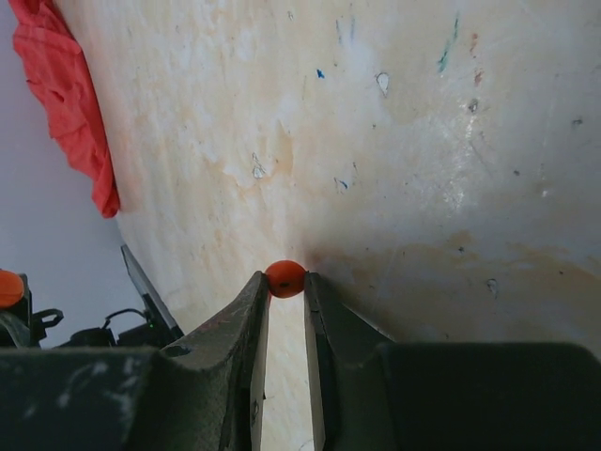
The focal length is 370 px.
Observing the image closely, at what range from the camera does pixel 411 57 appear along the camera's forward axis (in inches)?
3.32

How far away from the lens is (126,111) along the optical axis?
36.0cm

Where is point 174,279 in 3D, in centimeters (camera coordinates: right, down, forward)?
(-14.3, 5.8, 41.6)

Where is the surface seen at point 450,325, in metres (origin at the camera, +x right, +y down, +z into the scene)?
(0.040, 0.026, 0.099)

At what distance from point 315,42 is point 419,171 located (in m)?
0.051

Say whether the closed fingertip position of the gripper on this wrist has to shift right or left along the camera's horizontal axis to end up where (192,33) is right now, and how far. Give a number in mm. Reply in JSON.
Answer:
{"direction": "left", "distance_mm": 49}

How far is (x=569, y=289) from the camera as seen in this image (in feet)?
0.233

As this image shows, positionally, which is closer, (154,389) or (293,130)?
(154,389)

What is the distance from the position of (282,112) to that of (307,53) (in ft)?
0.085

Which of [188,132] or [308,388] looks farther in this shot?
[188,132]

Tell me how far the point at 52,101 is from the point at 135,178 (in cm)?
27.2

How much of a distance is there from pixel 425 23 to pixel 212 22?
112 mm

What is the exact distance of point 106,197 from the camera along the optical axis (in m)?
0.585

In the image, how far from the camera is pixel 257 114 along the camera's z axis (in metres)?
0.150

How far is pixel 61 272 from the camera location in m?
0.782

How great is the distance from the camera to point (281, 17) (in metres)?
0.119

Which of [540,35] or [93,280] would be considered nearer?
[540,35]

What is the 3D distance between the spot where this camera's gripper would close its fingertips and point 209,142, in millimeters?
98

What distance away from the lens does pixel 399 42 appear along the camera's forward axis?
8.6 cm

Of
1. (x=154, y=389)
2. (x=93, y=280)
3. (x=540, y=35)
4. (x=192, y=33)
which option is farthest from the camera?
(x=93, y=280)

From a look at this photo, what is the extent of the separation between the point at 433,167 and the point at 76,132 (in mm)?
602

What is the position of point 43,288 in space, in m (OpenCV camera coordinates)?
(-0.545, 0.128, 0.773)

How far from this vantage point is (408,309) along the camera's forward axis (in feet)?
0.363

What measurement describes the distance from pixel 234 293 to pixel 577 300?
0.204m

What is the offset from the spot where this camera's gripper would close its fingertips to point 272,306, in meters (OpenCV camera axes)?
(-0.011, 0.022, 0.049)

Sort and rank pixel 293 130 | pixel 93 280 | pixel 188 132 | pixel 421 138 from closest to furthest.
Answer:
pixel 421 138
pixel 293 130
pixel 188 132
pixel 93 280

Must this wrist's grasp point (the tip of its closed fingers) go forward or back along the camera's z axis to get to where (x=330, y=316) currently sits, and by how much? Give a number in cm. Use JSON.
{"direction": "back", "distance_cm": 5.3}
